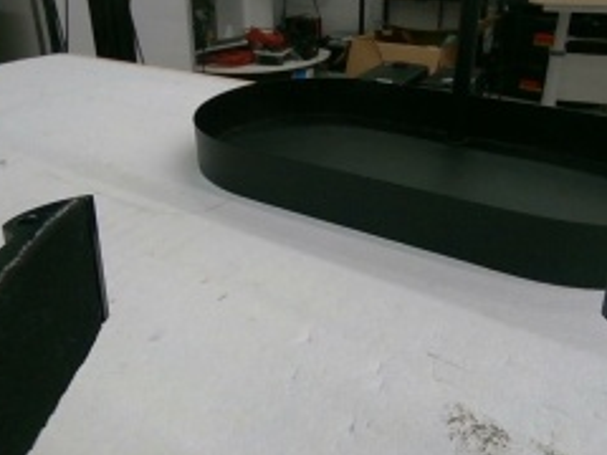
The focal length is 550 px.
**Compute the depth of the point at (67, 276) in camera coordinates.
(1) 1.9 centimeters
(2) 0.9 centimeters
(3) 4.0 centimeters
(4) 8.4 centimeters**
(4)

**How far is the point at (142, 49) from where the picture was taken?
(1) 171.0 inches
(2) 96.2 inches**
(2)

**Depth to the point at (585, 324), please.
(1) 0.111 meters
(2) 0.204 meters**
(2)

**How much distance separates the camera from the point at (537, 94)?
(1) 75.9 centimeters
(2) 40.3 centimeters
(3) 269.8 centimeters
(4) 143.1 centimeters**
(3)

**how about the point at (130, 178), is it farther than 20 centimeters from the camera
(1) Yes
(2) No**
(1)

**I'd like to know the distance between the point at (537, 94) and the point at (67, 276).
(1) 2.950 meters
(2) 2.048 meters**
(1)

